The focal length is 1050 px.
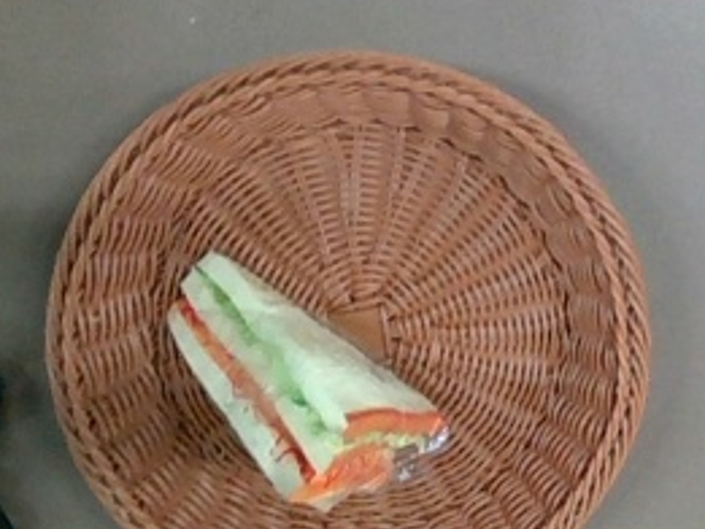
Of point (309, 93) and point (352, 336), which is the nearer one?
point (309, 93)

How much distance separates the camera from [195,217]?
0.56 m

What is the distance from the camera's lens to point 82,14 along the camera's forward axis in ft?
1.85

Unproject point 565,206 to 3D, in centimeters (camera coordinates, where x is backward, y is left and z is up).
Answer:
(-51.1, -10.6, 2.9)

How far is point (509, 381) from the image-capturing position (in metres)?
0.56

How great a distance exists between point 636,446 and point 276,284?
21.7 cm

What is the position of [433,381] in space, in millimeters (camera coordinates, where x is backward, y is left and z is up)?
(-563, -45, -63)

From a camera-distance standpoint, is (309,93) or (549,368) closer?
(309,93)

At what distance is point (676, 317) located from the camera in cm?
55.7

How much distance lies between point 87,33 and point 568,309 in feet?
0.94

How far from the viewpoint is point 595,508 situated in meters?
0.53

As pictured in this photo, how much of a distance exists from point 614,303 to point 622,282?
0.01 m

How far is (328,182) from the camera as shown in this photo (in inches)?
21.77

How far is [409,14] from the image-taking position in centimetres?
54.3

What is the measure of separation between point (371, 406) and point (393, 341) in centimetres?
8.7

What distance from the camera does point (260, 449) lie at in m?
0.48
